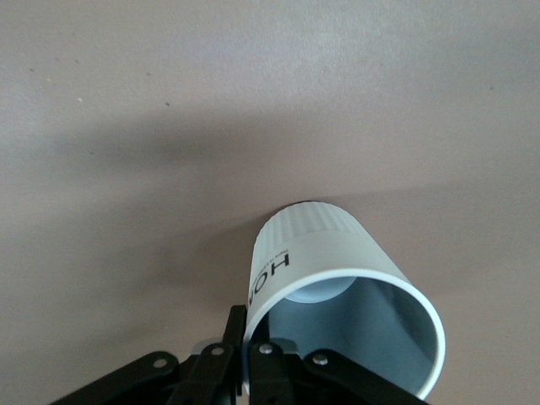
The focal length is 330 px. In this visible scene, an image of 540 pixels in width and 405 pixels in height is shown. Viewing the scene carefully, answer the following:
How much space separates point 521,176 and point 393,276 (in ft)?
0.494

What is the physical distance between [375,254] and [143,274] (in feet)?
0.528

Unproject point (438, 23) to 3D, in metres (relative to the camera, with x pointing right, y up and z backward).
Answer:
(0.091, 0.099, -0.178)

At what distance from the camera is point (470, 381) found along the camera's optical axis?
26.7 centimetres

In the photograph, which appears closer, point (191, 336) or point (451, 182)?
point (451, 182)

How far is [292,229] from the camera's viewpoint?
0.170 meters

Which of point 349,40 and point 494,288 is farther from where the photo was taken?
point 494,288

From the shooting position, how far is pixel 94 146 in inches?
7.74

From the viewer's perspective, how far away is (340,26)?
0.582ft

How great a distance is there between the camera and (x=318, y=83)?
0.614 ft

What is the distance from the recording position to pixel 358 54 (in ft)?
0.598

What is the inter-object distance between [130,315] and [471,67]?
0.276 metres

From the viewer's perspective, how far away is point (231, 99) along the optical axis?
0.621ft

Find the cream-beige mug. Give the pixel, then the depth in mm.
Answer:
[337, 288], 221 mm

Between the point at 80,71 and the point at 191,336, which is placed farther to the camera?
the point at 191,336

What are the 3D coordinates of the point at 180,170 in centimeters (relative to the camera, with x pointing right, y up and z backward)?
(-5.7, 2.1, -20.3)

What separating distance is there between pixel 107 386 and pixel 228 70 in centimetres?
15.8

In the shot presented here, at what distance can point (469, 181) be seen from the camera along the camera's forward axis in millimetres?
209
